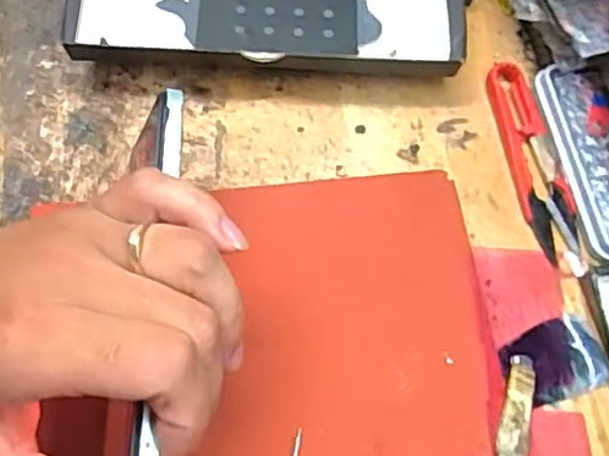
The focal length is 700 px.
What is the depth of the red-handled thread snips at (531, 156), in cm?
34.5
